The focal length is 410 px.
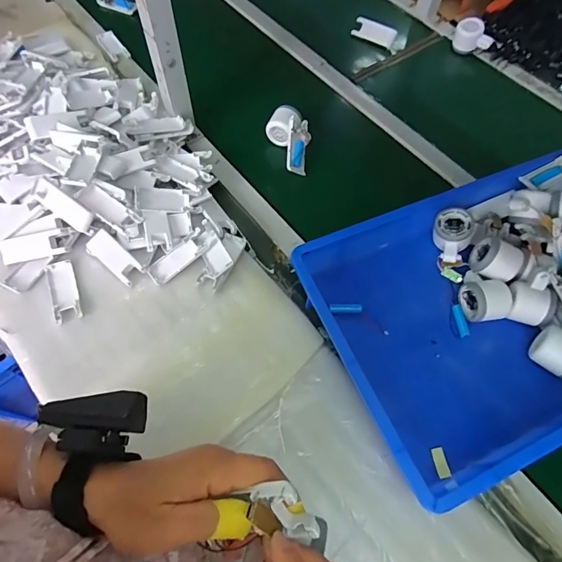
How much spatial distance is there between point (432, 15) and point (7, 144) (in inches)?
38.77

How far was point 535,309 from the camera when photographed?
59.7 centimetres

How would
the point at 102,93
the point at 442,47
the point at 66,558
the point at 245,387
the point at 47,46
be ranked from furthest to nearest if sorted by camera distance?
1. the point at 442,47
2. the point at 47,46
3. the point at 102,93
4. the point at 245,387
5. the point at 66,558

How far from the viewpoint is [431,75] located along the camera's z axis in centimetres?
96.2

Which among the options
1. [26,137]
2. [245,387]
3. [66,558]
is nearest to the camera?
[66,558]

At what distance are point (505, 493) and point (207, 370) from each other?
1.329 ft

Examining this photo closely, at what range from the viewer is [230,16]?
919 millimetres

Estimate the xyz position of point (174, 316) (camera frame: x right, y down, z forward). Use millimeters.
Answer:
(-157, 52, 602)

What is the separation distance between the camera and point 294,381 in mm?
570

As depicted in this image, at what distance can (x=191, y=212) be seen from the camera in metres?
0.665

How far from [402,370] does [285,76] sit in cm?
77.1

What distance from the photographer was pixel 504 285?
0.601 meters

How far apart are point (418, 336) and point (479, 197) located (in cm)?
27.4

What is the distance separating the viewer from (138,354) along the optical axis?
0.574m

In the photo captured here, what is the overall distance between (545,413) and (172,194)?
628 mm

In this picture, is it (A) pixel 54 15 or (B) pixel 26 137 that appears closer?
(B) pixel 26 137

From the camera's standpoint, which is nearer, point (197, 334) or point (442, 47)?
point (197, 334)

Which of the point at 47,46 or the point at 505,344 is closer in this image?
the point at 505,344

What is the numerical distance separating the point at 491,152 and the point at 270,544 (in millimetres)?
933

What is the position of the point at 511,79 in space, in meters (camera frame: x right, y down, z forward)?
(0.513, -0.451, 0.906)

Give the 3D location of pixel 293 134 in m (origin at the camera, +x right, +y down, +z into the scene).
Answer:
(0.022, -0.269, 0.741)

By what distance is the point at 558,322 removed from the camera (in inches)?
22.86

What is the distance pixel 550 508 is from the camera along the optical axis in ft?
1.670
